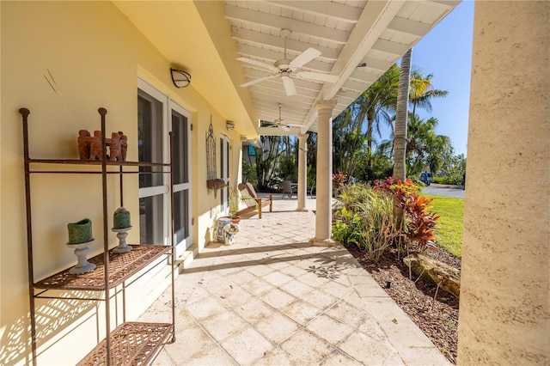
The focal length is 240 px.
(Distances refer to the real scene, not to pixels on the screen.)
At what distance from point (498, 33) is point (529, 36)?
8 cm

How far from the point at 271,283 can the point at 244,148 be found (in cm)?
1173

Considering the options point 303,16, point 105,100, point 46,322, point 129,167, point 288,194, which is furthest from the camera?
point 288,194

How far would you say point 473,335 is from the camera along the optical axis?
0.88 meters

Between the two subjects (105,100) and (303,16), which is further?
(303,16)

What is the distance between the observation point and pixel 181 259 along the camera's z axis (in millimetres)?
3021

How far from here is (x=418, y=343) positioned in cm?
176

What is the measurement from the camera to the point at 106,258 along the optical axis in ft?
3.74

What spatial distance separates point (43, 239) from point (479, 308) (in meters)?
1.96

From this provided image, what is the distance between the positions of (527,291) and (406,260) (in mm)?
2597

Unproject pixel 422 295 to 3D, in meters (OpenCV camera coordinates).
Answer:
(1.55, 1.19, 2.51)

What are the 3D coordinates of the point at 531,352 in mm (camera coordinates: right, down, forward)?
(810, 536, 753)

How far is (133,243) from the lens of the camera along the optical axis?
2018 mm

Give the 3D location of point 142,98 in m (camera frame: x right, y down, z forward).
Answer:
(-1.30, -0.83, 2.34)

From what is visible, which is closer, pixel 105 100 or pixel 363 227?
pixel 105 100

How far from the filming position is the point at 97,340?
5.23ft

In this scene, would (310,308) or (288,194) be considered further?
(288,194)

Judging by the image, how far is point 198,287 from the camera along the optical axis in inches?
102

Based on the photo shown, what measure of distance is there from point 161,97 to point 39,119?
1.58m

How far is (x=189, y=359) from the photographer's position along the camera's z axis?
5.30ft

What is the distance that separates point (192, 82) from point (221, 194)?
289 cm

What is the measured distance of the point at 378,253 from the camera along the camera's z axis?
3.42 meters

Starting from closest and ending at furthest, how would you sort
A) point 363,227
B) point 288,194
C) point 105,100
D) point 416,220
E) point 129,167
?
point 105,100, point 129,167, point 416,220, point 363,227, point 288,194
